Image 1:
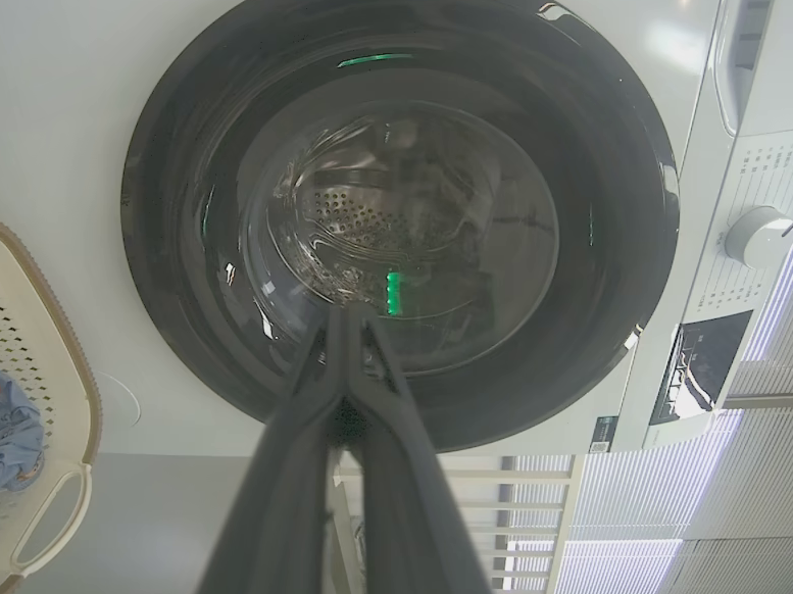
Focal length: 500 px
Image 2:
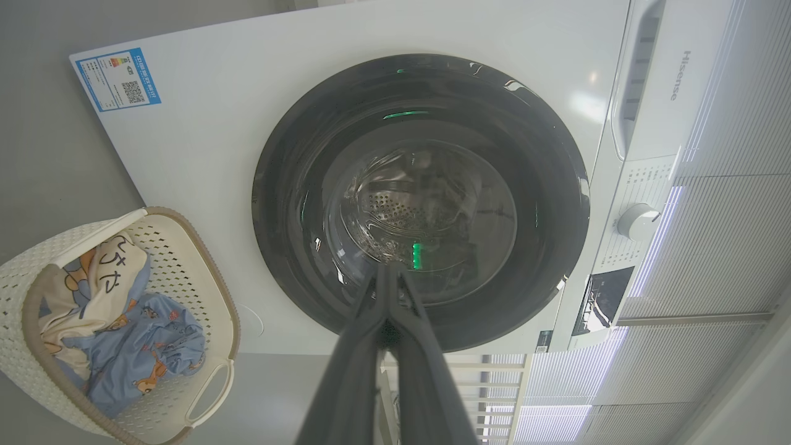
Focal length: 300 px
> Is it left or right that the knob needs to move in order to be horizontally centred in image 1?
left
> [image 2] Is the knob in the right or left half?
right
